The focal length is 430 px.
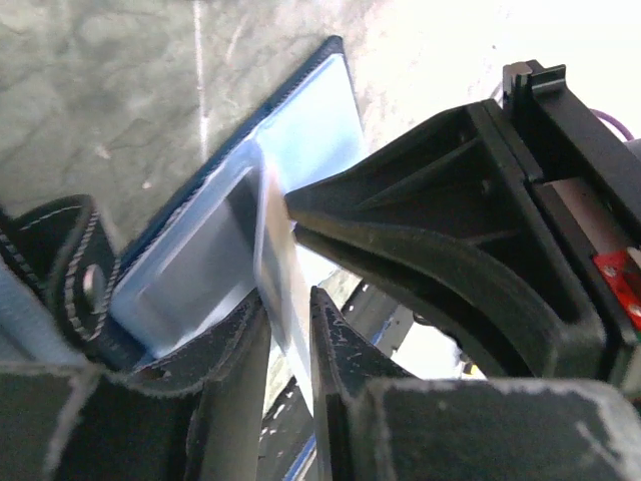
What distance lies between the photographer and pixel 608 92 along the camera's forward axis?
0.541 metres

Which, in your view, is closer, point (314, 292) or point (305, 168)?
point (314, 292)

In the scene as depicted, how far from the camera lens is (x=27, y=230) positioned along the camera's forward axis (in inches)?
3.85

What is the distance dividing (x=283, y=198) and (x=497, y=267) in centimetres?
9.4

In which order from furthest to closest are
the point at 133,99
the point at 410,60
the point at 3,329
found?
1. the point at 410,60
2. the point at 133,99
3. the point at 3,329

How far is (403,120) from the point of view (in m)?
0.288

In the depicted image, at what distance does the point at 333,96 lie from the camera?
20.6cm

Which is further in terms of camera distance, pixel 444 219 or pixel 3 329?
pixel 444 219

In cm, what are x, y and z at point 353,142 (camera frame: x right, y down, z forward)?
(1.7, -5.3, 23.4)

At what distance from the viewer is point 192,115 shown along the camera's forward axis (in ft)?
0.450

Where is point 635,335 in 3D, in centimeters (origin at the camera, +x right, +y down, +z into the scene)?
(6.0, 1.8, 8.3)

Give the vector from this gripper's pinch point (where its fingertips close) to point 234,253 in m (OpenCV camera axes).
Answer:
(-0.021, -0.014, 0.009)

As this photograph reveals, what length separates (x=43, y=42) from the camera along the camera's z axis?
0.096 metres

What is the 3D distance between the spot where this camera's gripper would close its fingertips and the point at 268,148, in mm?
62

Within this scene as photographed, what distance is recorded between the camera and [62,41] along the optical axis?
0.325ft

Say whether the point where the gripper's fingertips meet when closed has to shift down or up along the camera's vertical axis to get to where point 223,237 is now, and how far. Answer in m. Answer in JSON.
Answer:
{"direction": "up", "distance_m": 0.019}

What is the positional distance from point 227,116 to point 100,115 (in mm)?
48

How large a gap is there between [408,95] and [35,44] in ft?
0.763

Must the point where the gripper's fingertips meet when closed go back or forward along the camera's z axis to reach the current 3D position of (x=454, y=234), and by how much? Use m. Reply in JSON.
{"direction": "back", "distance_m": 0.018}

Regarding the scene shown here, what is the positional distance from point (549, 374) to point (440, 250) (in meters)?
0.041

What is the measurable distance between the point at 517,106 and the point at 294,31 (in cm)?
8.9

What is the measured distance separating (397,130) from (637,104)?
428 millimetres

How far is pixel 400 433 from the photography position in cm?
3.1

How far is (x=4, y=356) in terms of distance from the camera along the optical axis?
0.092 m

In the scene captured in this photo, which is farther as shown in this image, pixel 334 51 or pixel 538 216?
pixel 334 51

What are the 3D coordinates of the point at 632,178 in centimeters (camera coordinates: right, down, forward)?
(7.2, -1.4, 10.1)

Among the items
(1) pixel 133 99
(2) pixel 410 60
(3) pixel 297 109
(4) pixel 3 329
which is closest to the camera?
(4) pixel 3 329
